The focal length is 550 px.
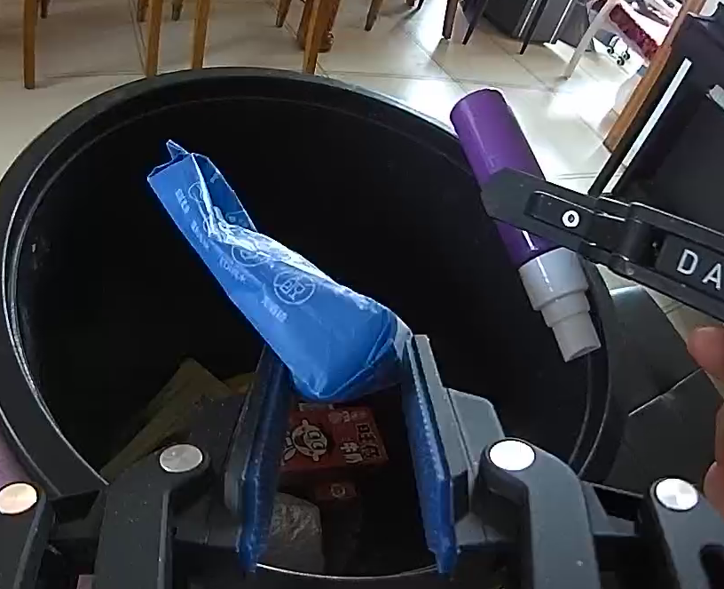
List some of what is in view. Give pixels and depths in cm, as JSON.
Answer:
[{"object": "crinkly blue plastic packet", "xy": [271, 276], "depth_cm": 10.8}, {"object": "round black plastic bin", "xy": [3, 303], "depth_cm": 14.9}]

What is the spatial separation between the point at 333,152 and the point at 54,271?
18.3cm

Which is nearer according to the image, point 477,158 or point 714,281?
point 714,281

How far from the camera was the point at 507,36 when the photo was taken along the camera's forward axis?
2.799 m

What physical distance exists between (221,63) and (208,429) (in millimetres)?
1841

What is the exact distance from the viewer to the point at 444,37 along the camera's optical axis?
2483 mm

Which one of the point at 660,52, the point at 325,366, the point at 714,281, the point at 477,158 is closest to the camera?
the point at 325,366

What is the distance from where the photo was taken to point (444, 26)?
246.4 centimetres

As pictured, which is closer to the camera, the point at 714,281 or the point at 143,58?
the point at 714,281

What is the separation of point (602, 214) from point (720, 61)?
1.586 metres

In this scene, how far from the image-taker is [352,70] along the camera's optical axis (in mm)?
1954

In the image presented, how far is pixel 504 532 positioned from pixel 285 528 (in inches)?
12.95

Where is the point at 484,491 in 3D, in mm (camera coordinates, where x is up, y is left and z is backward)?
(-30, -19, -79)

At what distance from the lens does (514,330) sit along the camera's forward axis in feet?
1.032

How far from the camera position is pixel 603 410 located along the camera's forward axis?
0.207 meters

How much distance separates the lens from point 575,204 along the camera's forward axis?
0.563 ft

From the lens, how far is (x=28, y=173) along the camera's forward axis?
18.4cm

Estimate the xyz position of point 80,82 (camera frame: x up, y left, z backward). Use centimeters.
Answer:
(61.7, 85.3, -140.6)
